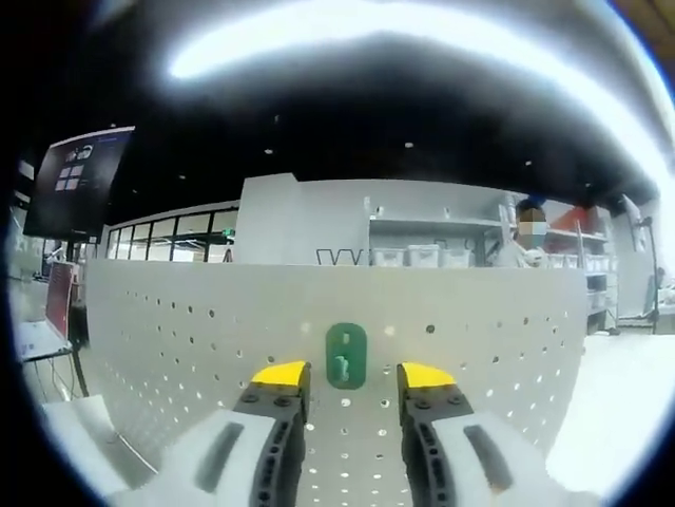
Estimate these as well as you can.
(1) What is the direct line distance between the green hook located at (346, 355) and the shelf located at (442, 238)? Give it in metres. No need to be exact.
Solution: About 2.6m
(2) Depth reading at the shelf located at (442, 238)? Give it in metres. No need to be exact.
Solution: About 2.5m
(3) For my depth test, please say which of the green hook located at (346, 355) and point (488, 222) is the farther object.
Solution: Point (488, 222)
(4) What distance separates point (400, 263) from the camera? Give it in metres. No need to be exact.
Solution: About 2.0m
(5) Find the real distance, not the image one, between point (164, 224) and point (478, 305). Give it in metres. No need to be exact.
Solution: About 5.4m
(6) Do you think point (350, 80) or the white pegboard located at (170, 349) is closer to the camera?
Solution: The white pegboard located at (170, 349)
(7) Is point (520, 165) nearer the camera than point (164, 224), or is it the reverse?
Solution: Point (520, 165)
